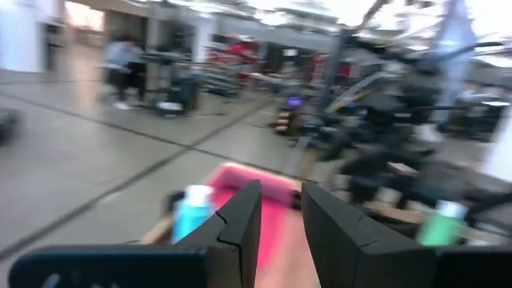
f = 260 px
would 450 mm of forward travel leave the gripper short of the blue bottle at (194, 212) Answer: No.
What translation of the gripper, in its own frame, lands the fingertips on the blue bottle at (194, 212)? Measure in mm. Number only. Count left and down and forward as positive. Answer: (98, 152, 207)
